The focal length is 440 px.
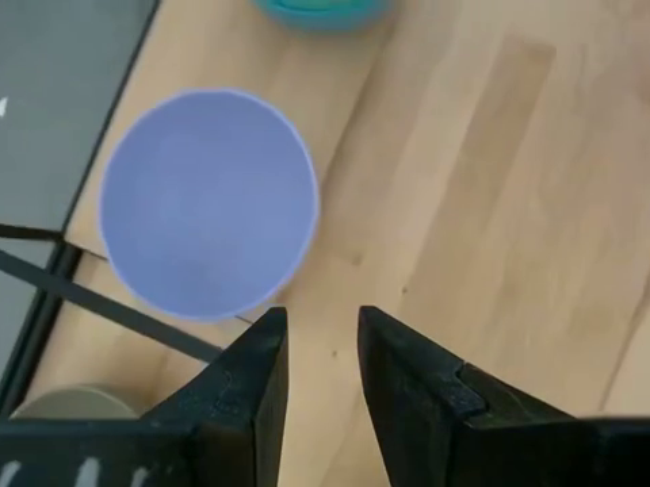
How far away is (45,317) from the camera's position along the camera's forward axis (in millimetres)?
395

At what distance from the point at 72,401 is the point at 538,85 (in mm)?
488

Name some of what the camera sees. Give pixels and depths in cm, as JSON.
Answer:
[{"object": "lavender bowl", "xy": [207, 203], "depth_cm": 31.3}]

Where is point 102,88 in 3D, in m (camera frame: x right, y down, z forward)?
(-0.680, -0.473, 1.281)

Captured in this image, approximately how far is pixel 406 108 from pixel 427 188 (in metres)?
0.076

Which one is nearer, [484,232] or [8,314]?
[484,232]

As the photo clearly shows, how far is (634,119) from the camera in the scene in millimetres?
407

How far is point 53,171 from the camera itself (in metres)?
1.273

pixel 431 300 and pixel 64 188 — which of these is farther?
pixel 64 188

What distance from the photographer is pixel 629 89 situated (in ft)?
1.339

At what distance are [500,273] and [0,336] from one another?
4.754 feet

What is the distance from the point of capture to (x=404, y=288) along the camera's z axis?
402 mm

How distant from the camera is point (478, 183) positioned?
406 millimetres

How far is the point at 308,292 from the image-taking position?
40.3 cm

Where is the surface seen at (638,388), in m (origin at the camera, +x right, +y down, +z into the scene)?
(0.266, 0.124, 0.393)

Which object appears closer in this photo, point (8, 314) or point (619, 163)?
point (619, 163)

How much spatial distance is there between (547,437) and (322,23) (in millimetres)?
325

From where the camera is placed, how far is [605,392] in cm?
39.3
